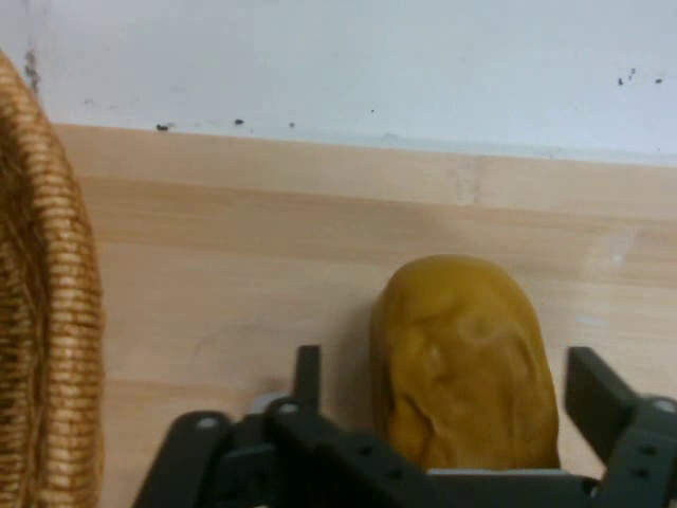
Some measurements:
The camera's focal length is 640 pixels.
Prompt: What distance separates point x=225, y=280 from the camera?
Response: 23.3 cm

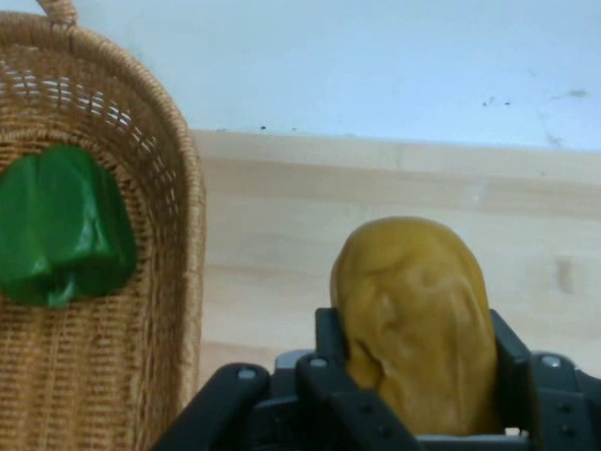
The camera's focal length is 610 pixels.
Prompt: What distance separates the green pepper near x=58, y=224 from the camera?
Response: 32.3 cm

